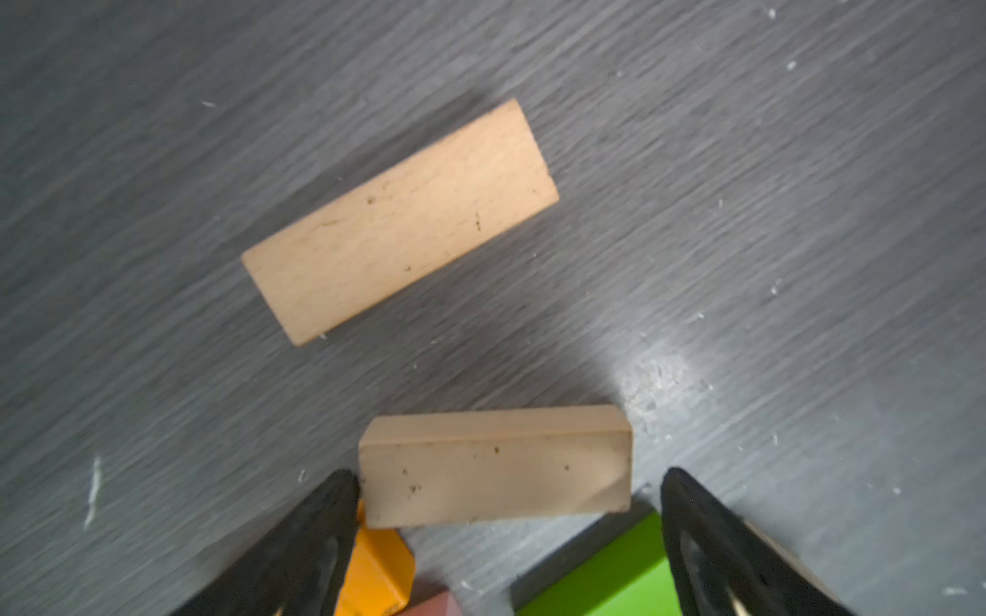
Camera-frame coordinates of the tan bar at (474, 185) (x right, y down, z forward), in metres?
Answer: (-0.007, -0.025, 0.083)
